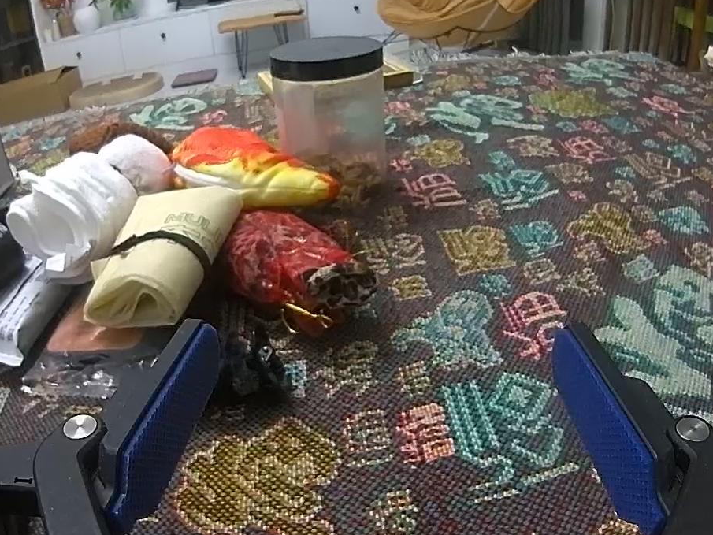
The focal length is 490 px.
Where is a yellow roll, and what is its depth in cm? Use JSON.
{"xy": [160, 265], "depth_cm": 22.5}
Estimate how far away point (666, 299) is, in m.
0.267
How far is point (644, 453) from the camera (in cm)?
6.3
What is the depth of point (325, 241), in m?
0.269
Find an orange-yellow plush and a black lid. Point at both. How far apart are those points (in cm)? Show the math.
Orange-yellow plush: pixel (246, 167), depth: about 32.6 cm
Black lid: pixel (328, 59), depth: about 33.1 cm
Offset across the image: about 9.4 cm
Depth offset = 33.1 - 32.6 = 0.5 cm
Total distance = sqrt(offset across the image^2 + depth offset^2) = sqrt(9.4^2 + 0.5^2) = 9.4 cm
